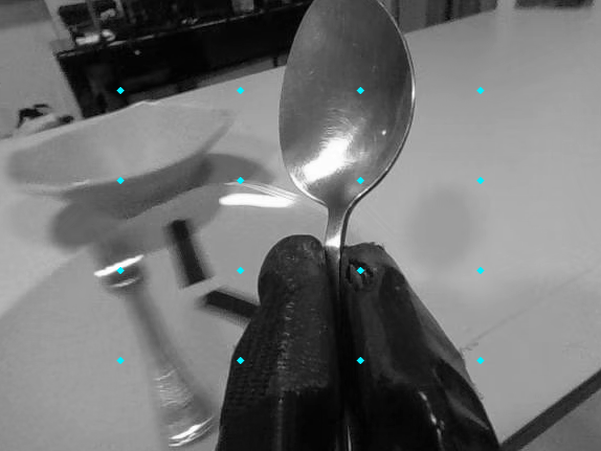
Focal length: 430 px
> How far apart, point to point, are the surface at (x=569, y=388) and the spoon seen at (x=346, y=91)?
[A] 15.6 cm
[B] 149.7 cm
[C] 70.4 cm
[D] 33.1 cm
A
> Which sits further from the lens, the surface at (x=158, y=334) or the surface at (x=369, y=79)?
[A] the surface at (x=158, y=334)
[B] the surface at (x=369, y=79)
A
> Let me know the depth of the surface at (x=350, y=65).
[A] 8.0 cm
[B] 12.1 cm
B
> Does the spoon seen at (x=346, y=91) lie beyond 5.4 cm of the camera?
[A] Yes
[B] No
A
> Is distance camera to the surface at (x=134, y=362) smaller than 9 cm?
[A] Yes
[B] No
B
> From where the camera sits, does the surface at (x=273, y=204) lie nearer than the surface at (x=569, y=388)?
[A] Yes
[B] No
B
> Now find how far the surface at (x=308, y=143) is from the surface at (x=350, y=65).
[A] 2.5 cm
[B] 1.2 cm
A
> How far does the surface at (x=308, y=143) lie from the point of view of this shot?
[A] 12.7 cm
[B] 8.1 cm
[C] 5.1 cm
A
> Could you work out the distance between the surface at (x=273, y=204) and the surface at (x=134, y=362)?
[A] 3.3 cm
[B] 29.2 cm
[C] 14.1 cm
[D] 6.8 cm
C
